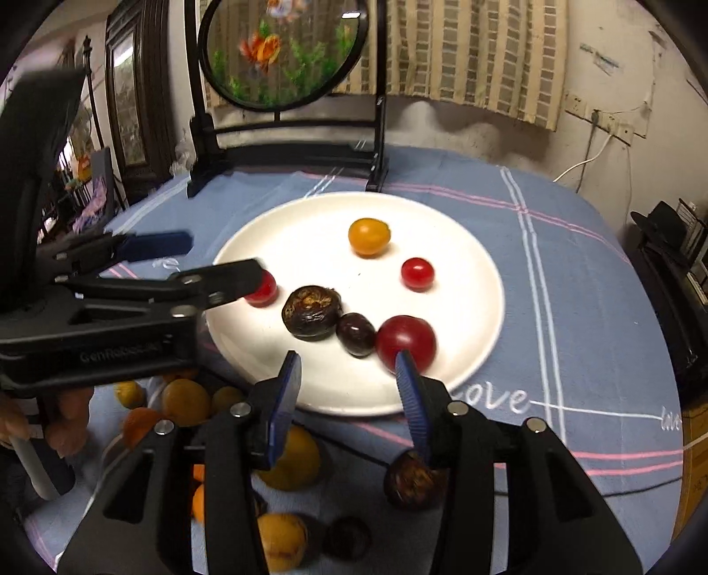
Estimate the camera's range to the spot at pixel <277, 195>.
38.0 cm

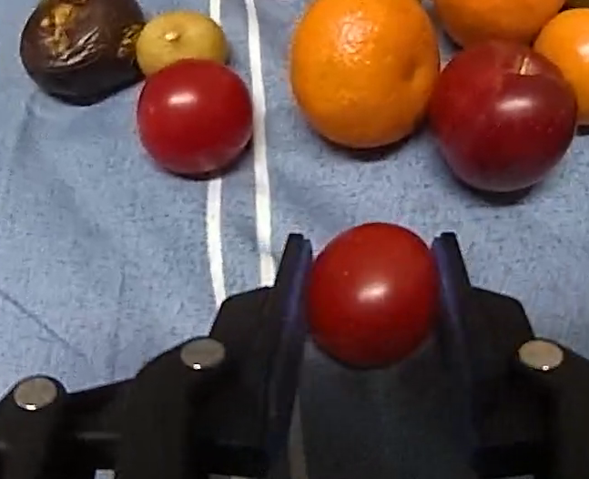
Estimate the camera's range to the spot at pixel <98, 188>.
15.4 cm

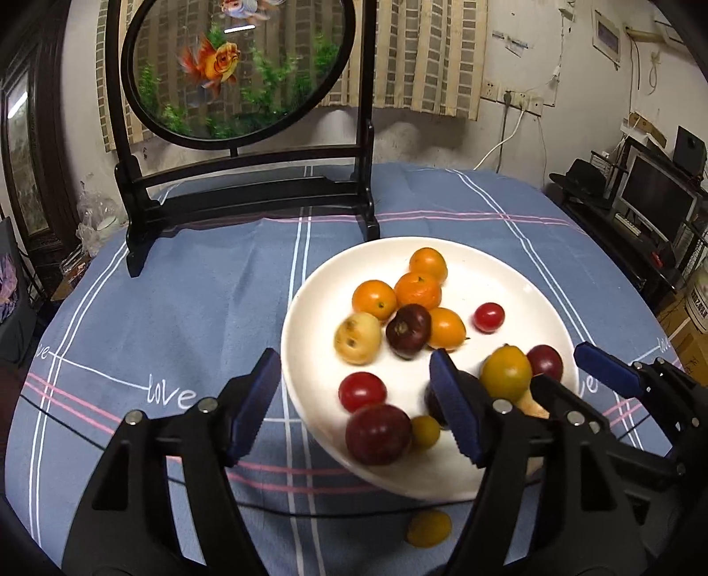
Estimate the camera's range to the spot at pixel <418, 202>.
40.2 cm

